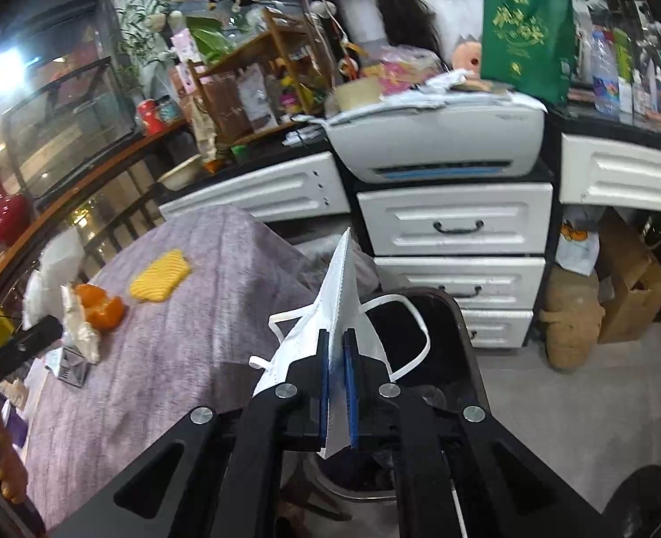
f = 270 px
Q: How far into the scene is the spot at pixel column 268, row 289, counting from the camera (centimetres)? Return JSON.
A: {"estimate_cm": 29.0}
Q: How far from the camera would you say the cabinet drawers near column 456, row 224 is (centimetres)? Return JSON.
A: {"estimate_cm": 53.6}
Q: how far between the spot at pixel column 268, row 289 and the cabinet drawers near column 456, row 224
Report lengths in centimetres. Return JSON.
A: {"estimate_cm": 43.2}
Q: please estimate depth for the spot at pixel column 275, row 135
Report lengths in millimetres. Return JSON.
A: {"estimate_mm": 761}
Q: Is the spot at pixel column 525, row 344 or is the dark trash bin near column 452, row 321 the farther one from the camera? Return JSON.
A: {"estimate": "spot at pixel column 525, row 344"}
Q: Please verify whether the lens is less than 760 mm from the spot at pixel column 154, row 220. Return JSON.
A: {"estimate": false}
